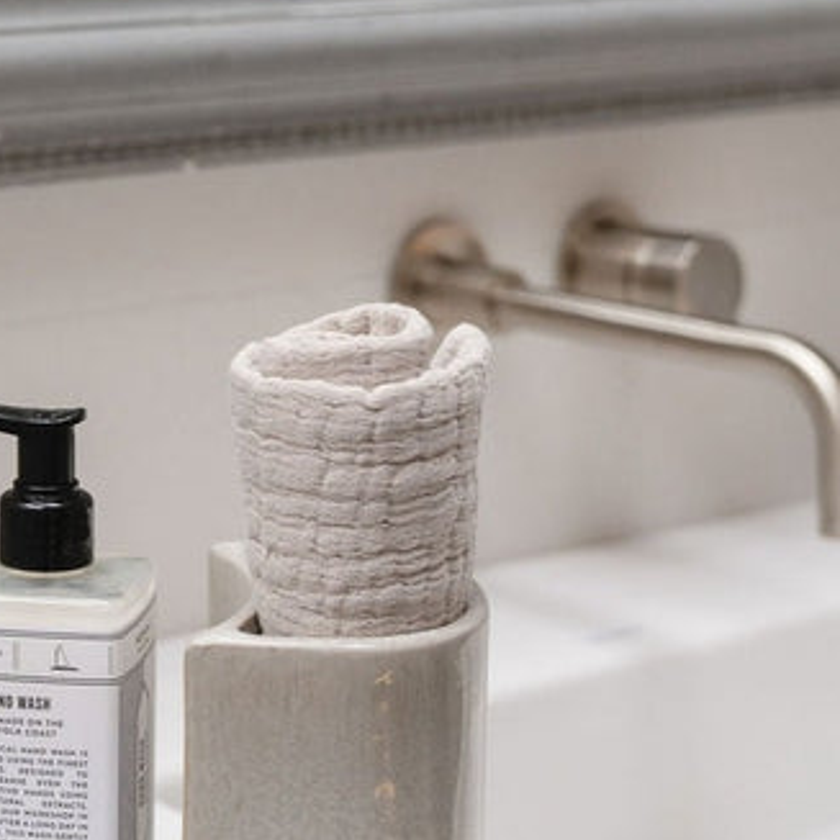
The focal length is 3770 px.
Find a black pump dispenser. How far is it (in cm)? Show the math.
Location: (37, 486)
Opposite edges: (8, 407), (65, 568)
Size in pixels = sqrt((65 - 8)^2 + (568 - 407)^2) = 171 px
Physical size: about 5.3 cm
Depth = focal length * physical size / size in pixels = 3770 * 5.3 / 171 = 116.8 cm
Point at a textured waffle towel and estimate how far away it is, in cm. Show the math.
Location: (360, 471)
Opposite edges: (350, 633), (368, 304)
Size in pixels = sqrt((368 - 350)^2 + (633 - 304)^2) = 329 px
Physical size: about 9.7 cm
Depth = focal length * physical size / size in pixels = 3770 * 9.7 / 329 = 111.2 cm
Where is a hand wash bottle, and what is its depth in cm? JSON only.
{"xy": [37, 741], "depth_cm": 113.1}
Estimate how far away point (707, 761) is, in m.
1.616
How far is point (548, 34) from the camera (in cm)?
167.2
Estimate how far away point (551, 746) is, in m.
1.535
